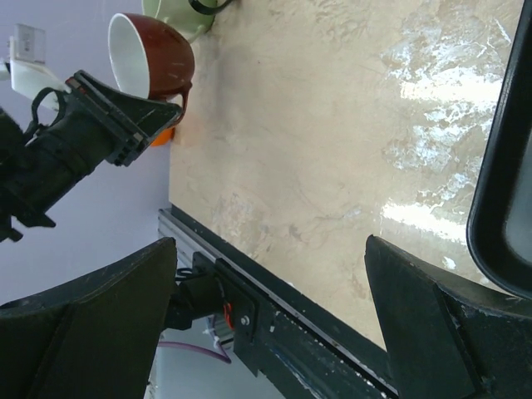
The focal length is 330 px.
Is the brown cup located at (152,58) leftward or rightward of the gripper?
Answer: Left!
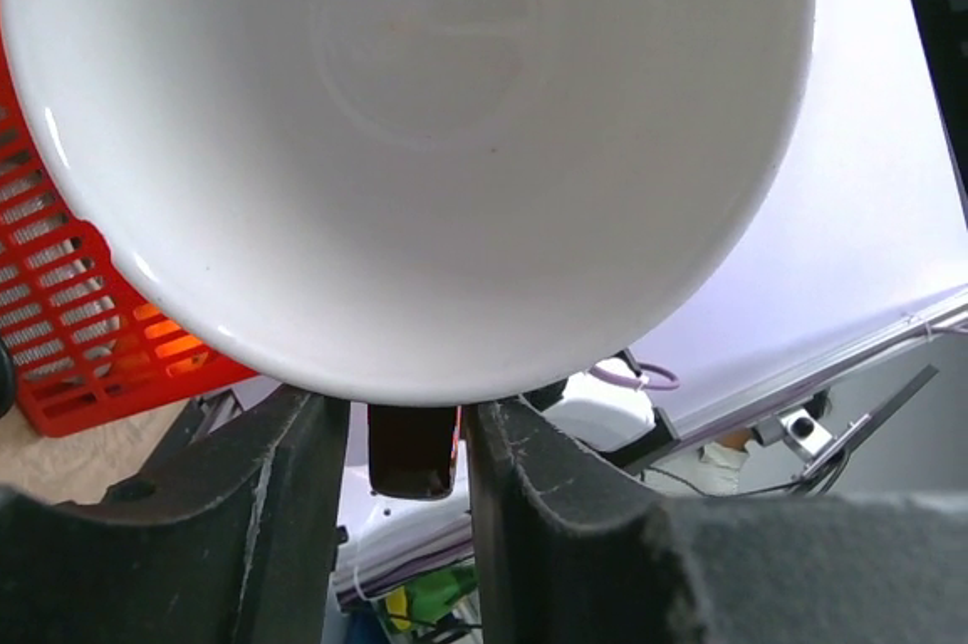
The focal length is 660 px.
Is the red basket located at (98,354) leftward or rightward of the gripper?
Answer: Left!
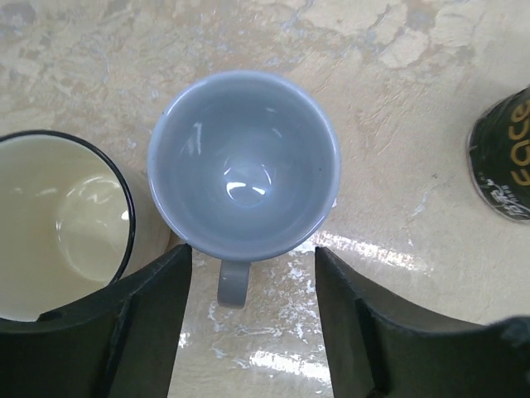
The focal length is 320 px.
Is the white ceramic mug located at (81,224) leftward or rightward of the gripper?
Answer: Left!
